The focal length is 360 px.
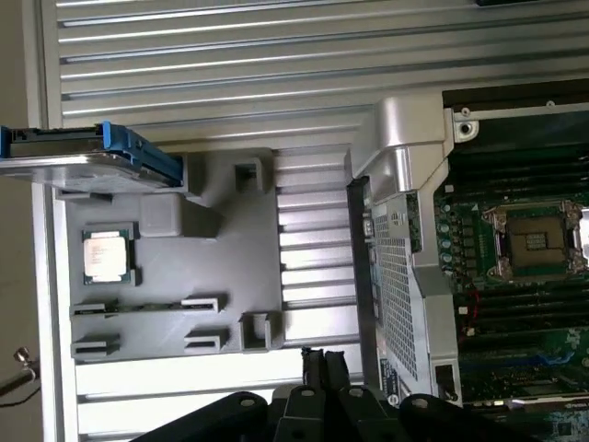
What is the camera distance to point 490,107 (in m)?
0.21

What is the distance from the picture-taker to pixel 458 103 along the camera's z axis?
0.21 meters

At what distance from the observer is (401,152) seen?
21.5 cm

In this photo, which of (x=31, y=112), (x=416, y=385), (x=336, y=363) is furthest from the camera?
(x=31, y=112)

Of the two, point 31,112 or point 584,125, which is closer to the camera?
point 584,125

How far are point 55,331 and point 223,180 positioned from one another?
23.6 cm

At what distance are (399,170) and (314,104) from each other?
0.642 ft

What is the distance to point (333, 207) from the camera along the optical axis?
14.89 inches

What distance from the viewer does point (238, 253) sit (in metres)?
0.37

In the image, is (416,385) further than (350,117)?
No

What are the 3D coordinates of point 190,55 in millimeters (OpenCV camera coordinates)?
(-112, -182, 387)

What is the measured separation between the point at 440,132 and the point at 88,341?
360 millimetres

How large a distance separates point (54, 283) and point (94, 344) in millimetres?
90

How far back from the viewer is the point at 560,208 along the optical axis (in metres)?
0.36

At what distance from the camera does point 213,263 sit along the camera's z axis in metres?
0.37

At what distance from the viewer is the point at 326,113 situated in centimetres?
38.2

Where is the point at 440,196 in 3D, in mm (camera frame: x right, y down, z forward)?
(145, -28, 357)
